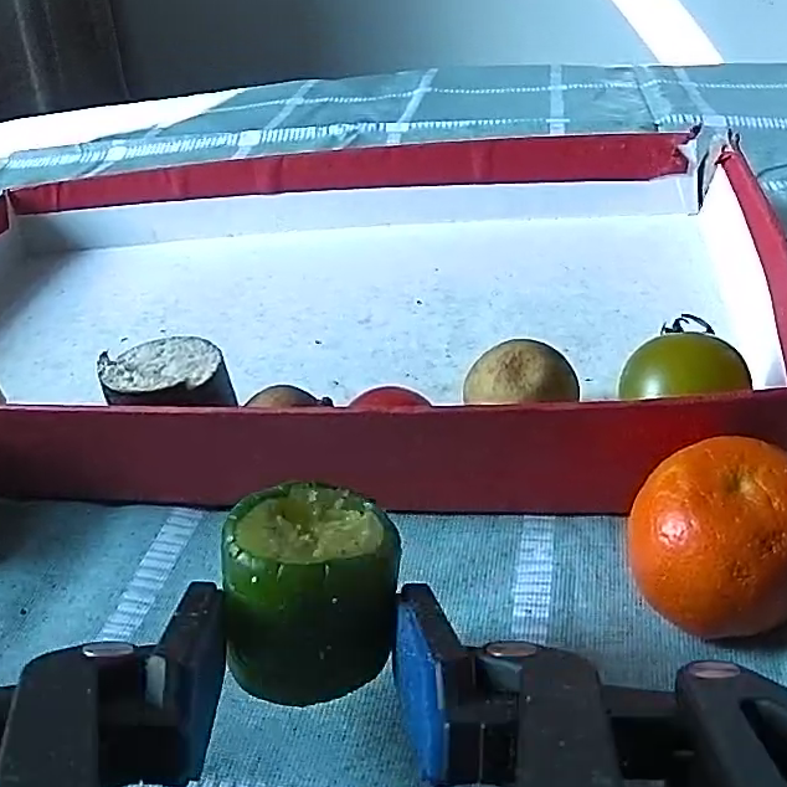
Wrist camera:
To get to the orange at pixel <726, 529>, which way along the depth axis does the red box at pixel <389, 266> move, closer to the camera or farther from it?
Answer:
Closer
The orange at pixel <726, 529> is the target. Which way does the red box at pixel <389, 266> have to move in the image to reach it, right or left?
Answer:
Right
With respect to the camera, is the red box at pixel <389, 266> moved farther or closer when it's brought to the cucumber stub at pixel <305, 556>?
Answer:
Closer
